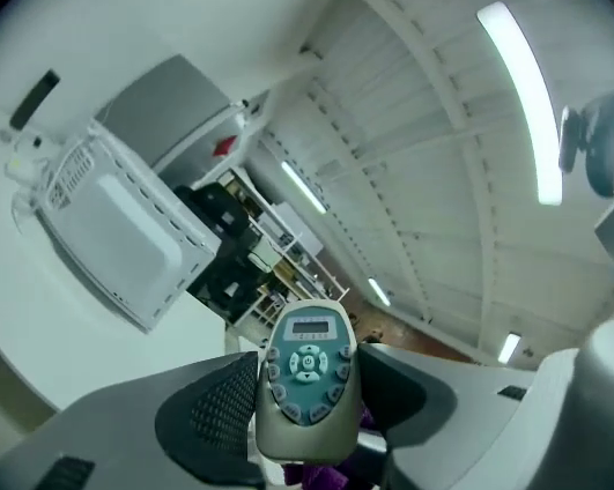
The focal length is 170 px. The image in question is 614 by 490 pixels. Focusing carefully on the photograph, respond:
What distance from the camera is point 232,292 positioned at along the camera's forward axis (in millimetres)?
1794

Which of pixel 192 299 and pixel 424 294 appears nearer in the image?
pixel 192 299

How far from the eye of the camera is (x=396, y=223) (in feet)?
9.155

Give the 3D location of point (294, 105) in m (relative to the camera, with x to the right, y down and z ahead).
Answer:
(-0.183, -2.001, 2.176)

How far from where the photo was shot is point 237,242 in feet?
3.435

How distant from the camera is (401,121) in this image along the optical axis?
155.3 centimetres

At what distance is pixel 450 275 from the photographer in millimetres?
2475

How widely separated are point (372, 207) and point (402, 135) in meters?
1.236

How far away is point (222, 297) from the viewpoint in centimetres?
173.6

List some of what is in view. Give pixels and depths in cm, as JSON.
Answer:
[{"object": "remote control", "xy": [308, 373], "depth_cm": 7.3}]

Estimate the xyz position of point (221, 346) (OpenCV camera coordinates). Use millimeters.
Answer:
(-298, 344, 509)

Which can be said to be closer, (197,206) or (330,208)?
(197,206)

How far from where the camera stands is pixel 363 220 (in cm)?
342.1

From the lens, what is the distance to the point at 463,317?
273.7cm

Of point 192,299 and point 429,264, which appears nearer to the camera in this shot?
point 192,299

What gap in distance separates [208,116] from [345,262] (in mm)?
4542

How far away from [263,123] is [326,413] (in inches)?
102.35

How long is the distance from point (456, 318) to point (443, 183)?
124.68 inches
